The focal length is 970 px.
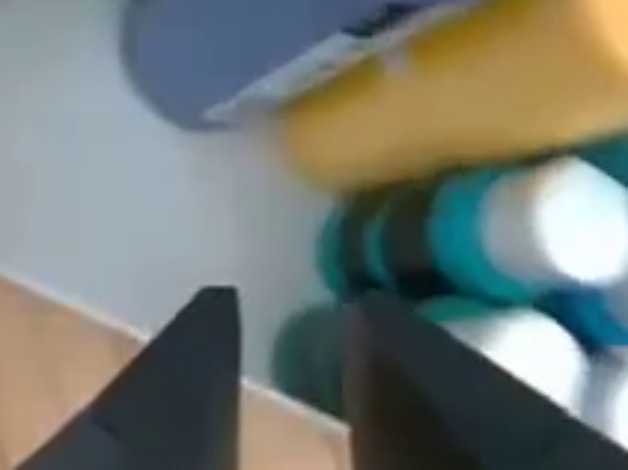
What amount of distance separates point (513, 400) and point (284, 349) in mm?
210

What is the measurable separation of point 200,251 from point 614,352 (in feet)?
0.380

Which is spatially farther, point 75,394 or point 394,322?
point 75,394

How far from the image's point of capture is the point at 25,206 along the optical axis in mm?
258

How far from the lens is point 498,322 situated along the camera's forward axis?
204 millimetres

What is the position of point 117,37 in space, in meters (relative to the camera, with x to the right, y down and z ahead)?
(-0.057, -0.057, 0.272)

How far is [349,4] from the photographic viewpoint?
18.2 centimetres

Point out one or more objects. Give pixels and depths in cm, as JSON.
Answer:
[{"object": "white tray", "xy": [49, 221], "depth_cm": 26.1}]

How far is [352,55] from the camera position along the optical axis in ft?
0.668

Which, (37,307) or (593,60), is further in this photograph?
(37,307)

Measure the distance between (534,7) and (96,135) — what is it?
0.135 meters

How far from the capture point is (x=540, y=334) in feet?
0.667

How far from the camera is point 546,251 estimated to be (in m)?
0.206

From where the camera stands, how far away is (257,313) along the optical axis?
28.4cm

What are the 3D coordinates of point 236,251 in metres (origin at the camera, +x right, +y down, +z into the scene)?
(-0.023, 0.005, 0.283)

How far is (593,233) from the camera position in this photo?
21.0 cm

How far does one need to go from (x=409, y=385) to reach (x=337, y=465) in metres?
0.218
